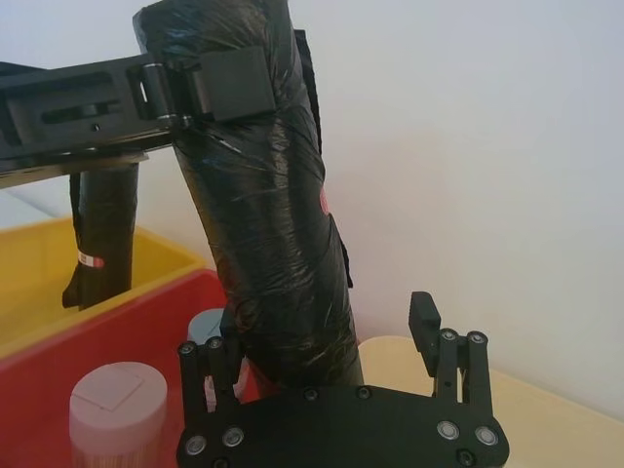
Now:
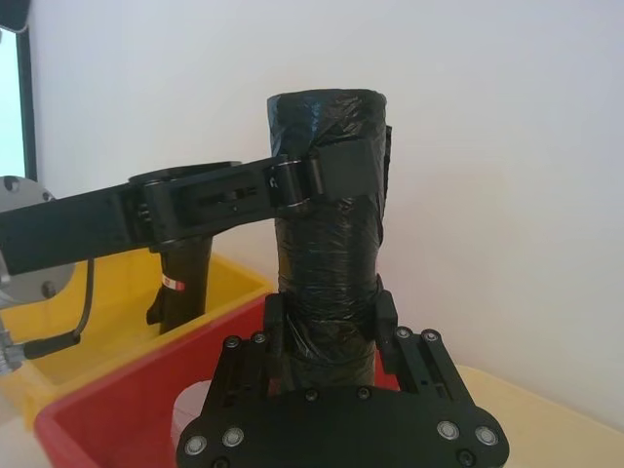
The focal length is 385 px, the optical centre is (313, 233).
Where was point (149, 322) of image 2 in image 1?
[66, 305]
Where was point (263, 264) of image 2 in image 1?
[196, 239]
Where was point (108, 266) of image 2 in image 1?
[14, 245]
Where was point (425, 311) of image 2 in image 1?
[363, 279]
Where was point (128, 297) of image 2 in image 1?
[41, 280]
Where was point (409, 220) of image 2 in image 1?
[344, 186]
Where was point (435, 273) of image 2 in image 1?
[372, 239]
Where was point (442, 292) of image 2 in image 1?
[379, 258]
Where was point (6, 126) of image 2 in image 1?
out of view
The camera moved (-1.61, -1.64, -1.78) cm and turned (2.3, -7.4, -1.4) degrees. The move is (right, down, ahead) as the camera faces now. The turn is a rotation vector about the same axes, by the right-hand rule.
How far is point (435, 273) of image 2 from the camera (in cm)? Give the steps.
Match in image 1: (372, 239)
Lens distortion: small
Corrected for the turn = (372, 239) rotated by (-2.3, 7.4, 1.4) degrees = (424, 257)
Shift in y = 257 − 273 = -16 px
Pixels from centre = 257 − 233 = 24 px
Depth = (focal length × move down − pixels from centre × move ahead) ÷ shift = (385 × (-1.64) − 24 × (-1.78)) ÷ (-16) = (-631.4 − (-42.72)) ÷ (-16) = -588.68 ÷ (-16) = 36.8 cm
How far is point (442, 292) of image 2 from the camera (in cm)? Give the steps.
Match in image 1: (379, 258)
Lens distortion: small
Corrected for the turn = (379, 258) rotated by (-2.3, 7.4, 1.4) degrees = (431, 277)
Shift in y = 277 − 292 = -15 px
Pixels from centre = 277 − 233 = 44 px
Depth = (focal length × move down − pixels from centre × move ahead) ÷ shift = (385 × (-1.64) − 44 × (-1.78)) ÷ (-15) = (-631.4 − (-78.32)) ÷ (-15) = -553.08 ÷ (-15) = 36.9 cm
